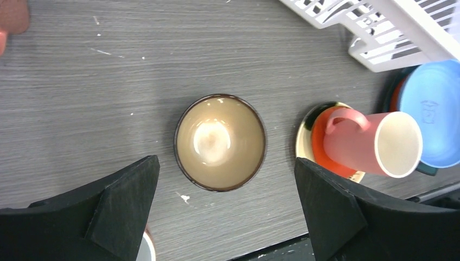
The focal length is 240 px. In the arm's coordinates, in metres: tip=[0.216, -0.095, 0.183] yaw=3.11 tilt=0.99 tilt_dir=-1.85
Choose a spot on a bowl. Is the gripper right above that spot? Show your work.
Bowl: pixel (221, 136)
Spot straight below the gripper: (186, 155)
Offset right in the picture ≈ 0.050 m
Offset up in the picture ≈ 0.025 m
Picture right, in the arm's axes = (cos(yaw), sin(yaw)) = (cos(3.11), sin(3.11)) = (-1.000, 0.032)
Picture up, in the arm's axes = (-sin(yaw), cos(yaw)) = (-0.032, -1.000)
Move = offset right × picture right + offset up × picture up = 0.050 × (-1.000, 0.032) + 0.025 × (-0.032, -1.000) = (-0.051, -0.023) m
Goal = tip + move = (0.216, -0.095) + (-0.051, -0.023) = (0.165, -0.118) m
Length of the move = √((-0.051)² + (-0.023)²) = 0.056 m
Lined up (within 0.02 m)? 0.056 ≥ 0.02, so no
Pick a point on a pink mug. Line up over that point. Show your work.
Pink mug: pixel (372, 142)
Spot straight below the gripper: (186, 155)
Offset right in the picture ≈ 0.205 m
Offset up in the picture ≈ 0.013 m
Picture right, in the arm's axes = (cos(yaw), sin(yaw)) = (cos(3.11), sin(3.11)) = (-1.000, 0.032)
Picture up, in the arm's axes = (-sin(yaw), cos(yaw)) = (-0.032, -1.000)
Move = offset right × picture right + offset up × picture up = 0.205 × (-1.000, 0.032) + 0.013 × (-0.032, -1.000) = (-0.205, -0.006) m
Goal = tip + move = (0.216, -0.095) + (-0.205, -0.006) = (0.011, -0.101) m
Length of the move = √((-0.205)² + (-0.006)²) = 0.205 m
Lined up before the move (within 0.02 m)? 0.205 ≥ 0.02, so no
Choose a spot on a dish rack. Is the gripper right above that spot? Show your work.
Dish rack: pixel (404, 30)
Spot straight below the gripper: (186, 155)
Offset right in the picture ≈ 0.254 m
Offset up in the picture ≈ 0.154 m
Picture right, in the arm's axes = (cos(yaw), sin(yaw)) = (cos(3.11), sin(3.11)) = (-1.000, 0.032)
Picture up, in the arm's axes = (-sin(yaw), cos(yaw)) = (-0.032, -1.000)
Move = offset right × picture right + offset up × picture up = 0.254 × (-1.000, 0.032) + 0.154 × (-0.032, -1.000) = (-0.259, -0.146) m
Goal = tip + move = (0.216, -0.095) + (-0.259, -0.146) = (-0.043, -0.241) m
Length of the move = √((-0.259)² + (-0.146)²) = 0.297 m
Lined up (within 0.02 m)? 0.297 ≥ 0.02, so no
